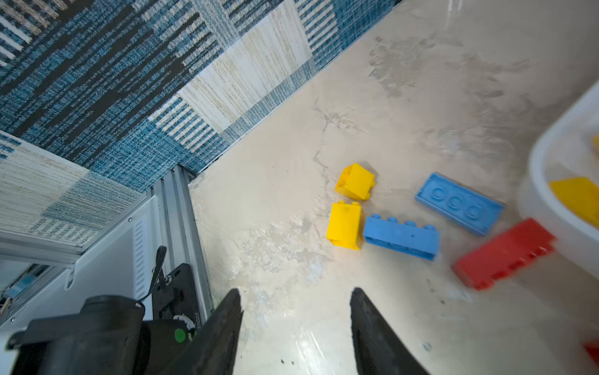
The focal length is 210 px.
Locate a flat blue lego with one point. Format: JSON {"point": [460, 202]}
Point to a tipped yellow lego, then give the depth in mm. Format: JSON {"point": [355, 181], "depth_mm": 247}
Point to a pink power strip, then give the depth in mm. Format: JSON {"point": null, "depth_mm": null}
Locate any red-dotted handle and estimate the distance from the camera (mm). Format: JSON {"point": null, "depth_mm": null}
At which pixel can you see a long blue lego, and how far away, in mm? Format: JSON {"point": [401, 237], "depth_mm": 196}
